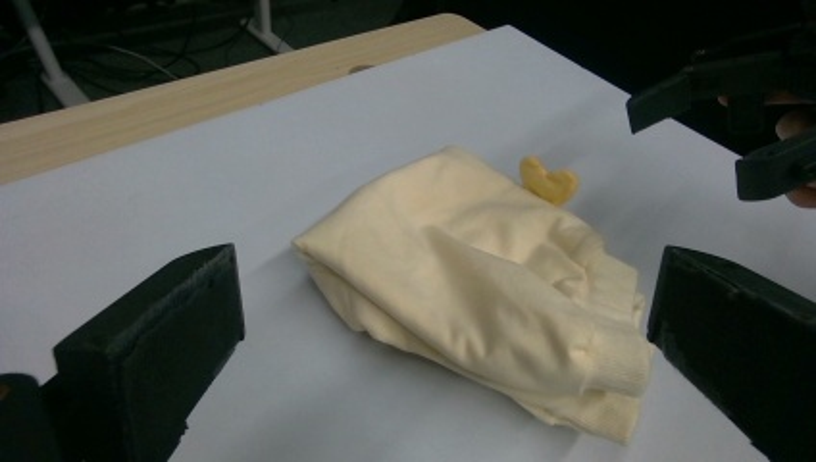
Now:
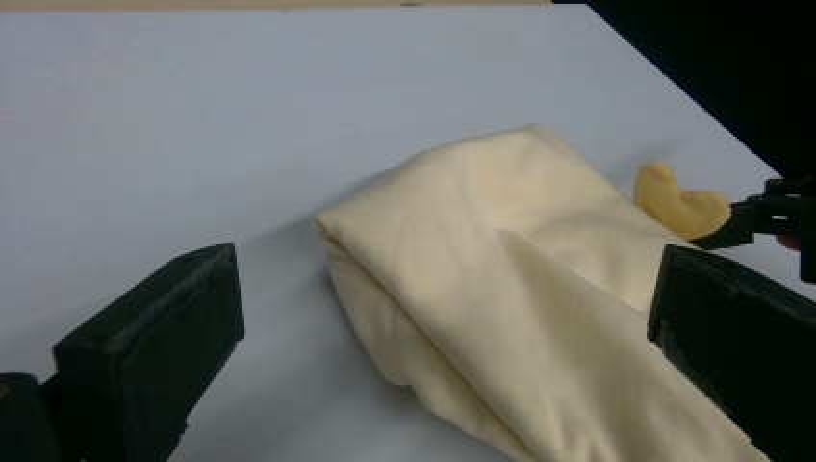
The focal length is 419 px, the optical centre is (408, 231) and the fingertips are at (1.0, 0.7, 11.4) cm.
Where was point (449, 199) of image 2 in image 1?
[378, 213]
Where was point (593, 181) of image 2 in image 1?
[492, 178]
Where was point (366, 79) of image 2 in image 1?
[325, 140]
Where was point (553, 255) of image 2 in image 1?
[459, 236]
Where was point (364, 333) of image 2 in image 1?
[336, 305]
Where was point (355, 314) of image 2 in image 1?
[328, 296]
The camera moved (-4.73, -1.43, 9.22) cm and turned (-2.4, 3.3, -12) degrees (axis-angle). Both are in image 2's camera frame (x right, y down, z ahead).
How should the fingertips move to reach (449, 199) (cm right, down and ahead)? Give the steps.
In image 1: (378, 213)
Lens distortion: small
Without the rotation = (378, 213) rotated by (2.4, -3.3, 12) degrees = (360, 187)
Disparity in x = 360 - 449 = -89 px
Pixels from centre = 360 - 408 = -48 px
Depth = (focal length · move right - pixels from centre · move ahead) / disparity = (419 · (-4.73) - (-48) · 9.22) / (-89) = (-1981.87 - (-442.56)) / (-89) = -1539.31 / (-89) = 17.3 cm
Right of the camera = (x - centre x) · depth / focal length = (449 - 408) · 17.3 / 419 = 1.7 cm
Down from the camera = (y - centre y) · depth / focal length = (199 - 231) · 17.3 / 419 = -1.3 cm
From the fingertips = (right, down, depth) - fingertips = (1.7, -1.3, 17.3) - (1.0, 0.7, 11.4) = (0.7, -2.0, 5.9) cm
If I closed now, would that point be between the fingertips? no
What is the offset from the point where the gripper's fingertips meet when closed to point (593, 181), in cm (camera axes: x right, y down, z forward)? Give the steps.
In image 1: (492, 178)
Lens distortion: small
Without the rotation = (492, 178) rotated by (2.4, -3.3, 12) degrees = (479, 177)
Disparity in x = 479 - 593 = -114 px
Pixels from centre = 479 - 408 = 71 px
Depth = (focal length · move right - pixels from centre · move ahead) / disparity = (419 · (-4.73) - 71 · 9.22) / (-114) = (-1981.87 - 654.62) / (-114) = -2636.49 / (-114) = 23.1 cm
Right of the camera = (x - centre x) · depth / focal length = (593 - 408) · 23.1 / 419 = 10.2 cm
Down from the camera = (y - centre y) · depth / focal length = (181 - 231) · 23.1 / 419 = -2.8 cm
From the fingertips = (right, down, depth) - fingertips = (10.2, -2.8, 23.1) - (1.0, 0.7, 11.4) = (9.2, -3.5, 11.7) cm
If I closed now, would that point be between the fingertips? no
